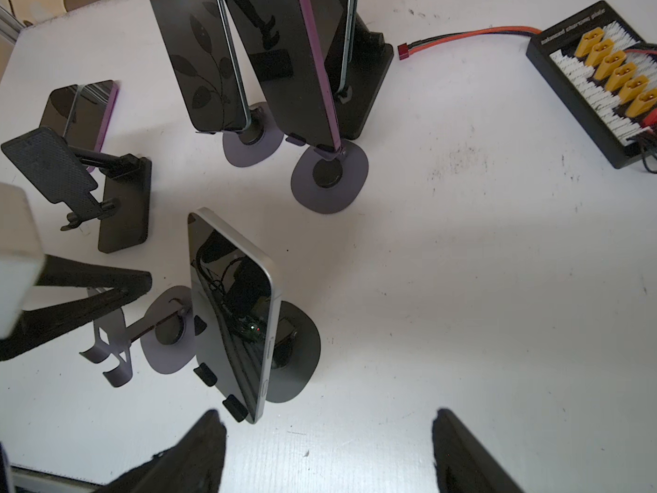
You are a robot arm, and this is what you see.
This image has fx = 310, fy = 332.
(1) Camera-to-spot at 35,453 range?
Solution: 13.7 in.
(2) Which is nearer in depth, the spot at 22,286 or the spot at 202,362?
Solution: the spot at 22,286
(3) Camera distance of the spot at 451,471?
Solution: Depth: 3.3 in.
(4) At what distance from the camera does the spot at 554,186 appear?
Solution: The depth is 10.7 in.
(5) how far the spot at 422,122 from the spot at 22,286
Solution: Estimated: 12.9 in.
